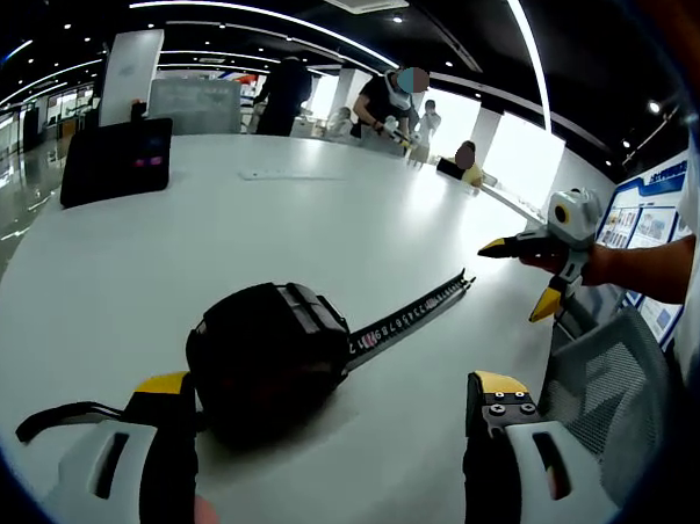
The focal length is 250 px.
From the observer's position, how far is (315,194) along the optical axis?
1.607ft

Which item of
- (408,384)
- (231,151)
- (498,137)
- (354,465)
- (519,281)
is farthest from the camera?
(498,137)

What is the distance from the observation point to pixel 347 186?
60.3 centimetres

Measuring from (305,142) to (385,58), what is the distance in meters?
5.074

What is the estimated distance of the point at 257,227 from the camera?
31.9 cm

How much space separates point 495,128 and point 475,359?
5526mm

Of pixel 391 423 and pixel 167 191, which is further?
pixel 167 191

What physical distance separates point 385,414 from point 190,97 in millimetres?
1240

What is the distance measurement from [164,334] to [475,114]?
232.60 inches

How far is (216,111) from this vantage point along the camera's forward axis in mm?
849

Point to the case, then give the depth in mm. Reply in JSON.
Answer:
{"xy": [271, 355], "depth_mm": 84}

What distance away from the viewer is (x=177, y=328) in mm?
161

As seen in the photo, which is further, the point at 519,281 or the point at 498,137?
the point at 498,137

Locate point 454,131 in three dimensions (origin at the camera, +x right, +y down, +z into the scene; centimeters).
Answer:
(236.6, -290.9, 458.8)

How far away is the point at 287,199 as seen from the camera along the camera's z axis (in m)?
0.427

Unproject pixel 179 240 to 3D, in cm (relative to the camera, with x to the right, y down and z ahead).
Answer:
(-20.7, -2.6, 24.6)

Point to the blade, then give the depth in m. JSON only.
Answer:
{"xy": [415, 314], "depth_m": 0.242}

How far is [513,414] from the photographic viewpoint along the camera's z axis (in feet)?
0.211

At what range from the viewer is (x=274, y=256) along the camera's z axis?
0.913 feet
